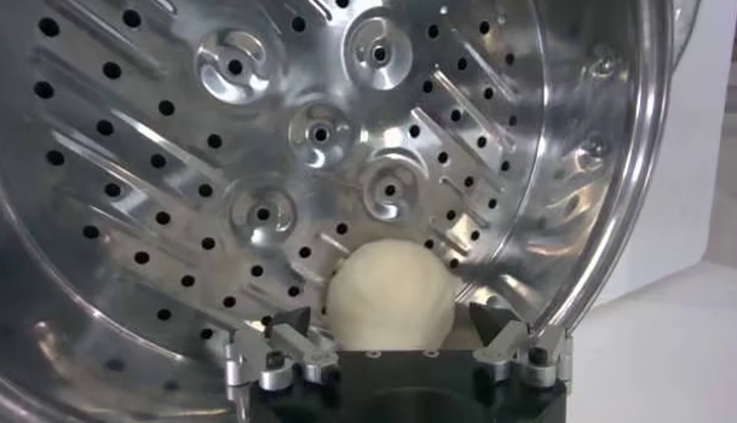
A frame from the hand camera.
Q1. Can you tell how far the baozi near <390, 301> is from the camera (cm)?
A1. 22.6 centimeters

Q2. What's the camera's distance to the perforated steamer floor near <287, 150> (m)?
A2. 0.207 meters

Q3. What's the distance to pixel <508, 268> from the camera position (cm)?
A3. 26.5 centimeters

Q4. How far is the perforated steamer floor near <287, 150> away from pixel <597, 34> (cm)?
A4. 16.7 centimeters

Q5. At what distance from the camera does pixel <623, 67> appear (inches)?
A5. 7.5 inches

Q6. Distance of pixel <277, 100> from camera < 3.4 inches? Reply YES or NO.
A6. NO

